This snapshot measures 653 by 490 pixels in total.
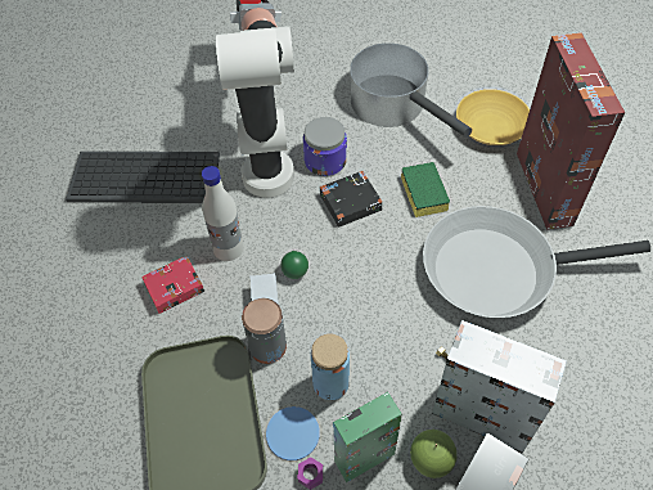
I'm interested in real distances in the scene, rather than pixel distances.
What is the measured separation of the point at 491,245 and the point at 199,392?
60.6cm

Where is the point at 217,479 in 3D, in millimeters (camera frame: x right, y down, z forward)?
(-171, 366, 1135)

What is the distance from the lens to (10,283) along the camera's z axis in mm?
1342

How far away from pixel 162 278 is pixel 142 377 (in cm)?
18.8

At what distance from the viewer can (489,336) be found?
1026 mm

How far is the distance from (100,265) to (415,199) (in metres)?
0.623

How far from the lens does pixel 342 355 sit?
43.38 inches

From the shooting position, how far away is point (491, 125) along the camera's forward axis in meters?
1.532

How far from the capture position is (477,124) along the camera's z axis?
1535 mm

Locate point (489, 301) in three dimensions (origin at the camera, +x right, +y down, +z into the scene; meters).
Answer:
(0.295, 0.102, 1.296)

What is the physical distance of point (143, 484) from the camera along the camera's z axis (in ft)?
3.727

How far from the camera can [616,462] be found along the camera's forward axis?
1.140 m

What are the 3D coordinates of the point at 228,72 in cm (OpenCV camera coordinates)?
(-14.4, -25.2, 101.9)

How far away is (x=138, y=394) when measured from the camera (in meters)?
1.217

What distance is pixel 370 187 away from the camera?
4.633 feet

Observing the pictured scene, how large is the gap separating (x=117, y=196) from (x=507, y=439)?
0.869m

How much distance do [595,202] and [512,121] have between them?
25.5 cm
